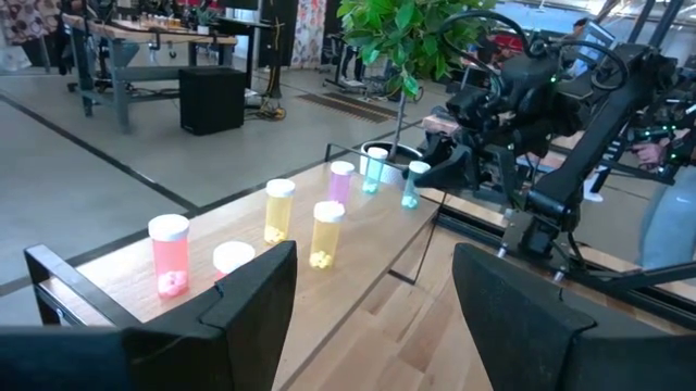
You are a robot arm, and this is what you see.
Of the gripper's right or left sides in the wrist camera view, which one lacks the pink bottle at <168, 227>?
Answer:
Right
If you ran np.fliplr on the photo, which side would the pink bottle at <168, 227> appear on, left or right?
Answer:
Right
